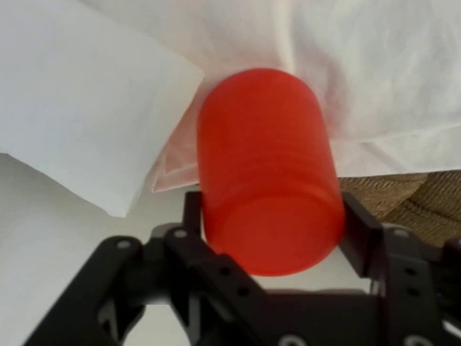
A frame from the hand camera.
Operator: Which horizontal direction does the white cloth seen at (62, 90) take toward the red cup in this image, right or left?
(a) left
(b) right
Robot: (b) right
Operator: Is the gripper opening of 10 cm too narrow to fit around the red cup?
(a) No
(b) Yes
Robot: (a) No
Operator: For the white cloth seen at (62, 90) to reach the red cup, which vertical direction in the image does it need to move?
(a) up
(b) down
Robot: (b) down
